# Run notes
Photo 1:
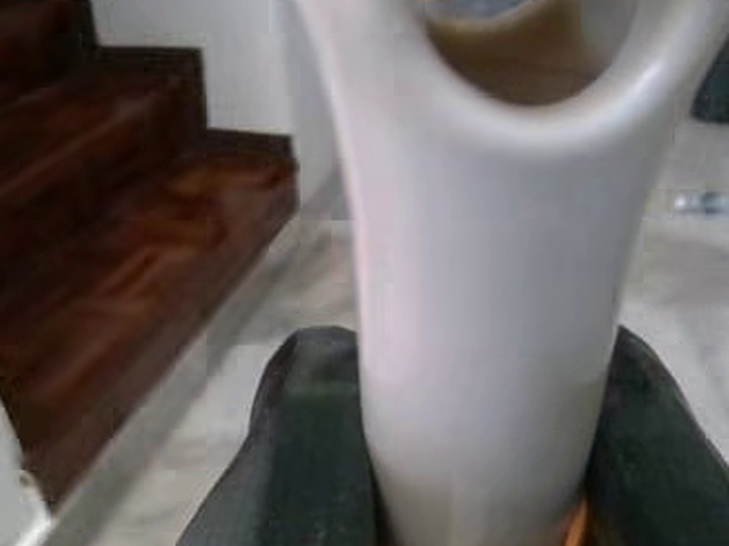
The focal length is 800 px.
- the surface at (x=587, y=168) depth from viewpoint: 7.0 centimeters
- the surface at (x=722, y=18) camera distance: 7.6 centimeters
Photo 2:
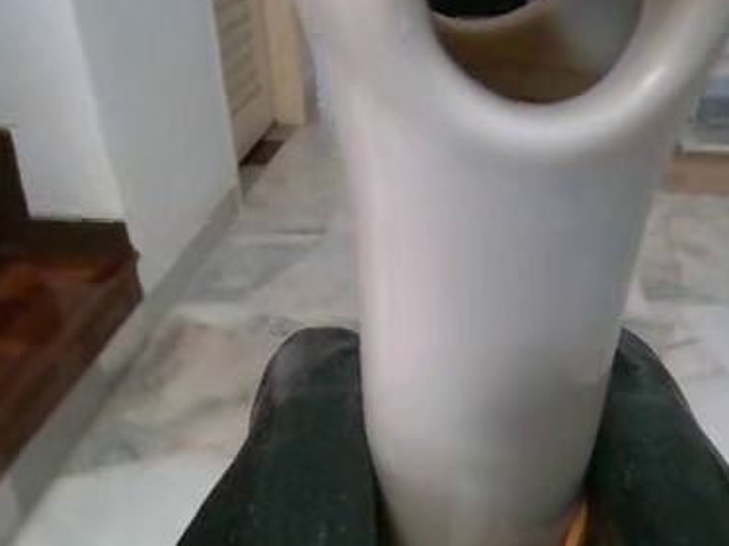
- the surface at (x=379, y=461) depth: 6.9 centimeters
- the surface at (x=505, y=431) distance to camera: 6.2 centimeters
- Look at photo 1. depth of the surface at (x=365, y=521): 6.2 centimeters
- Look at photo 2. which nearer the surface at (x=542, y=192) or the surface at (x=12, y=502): the surface at (x=542, y=192)
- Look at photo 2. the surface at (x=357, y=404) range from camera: 7.4 centimeters
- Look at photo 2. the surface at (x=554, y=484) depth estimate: 6.5 centimeters
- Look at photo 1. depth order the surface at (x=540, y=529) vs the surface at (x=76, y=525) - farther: the surface at (x=76, y=525)
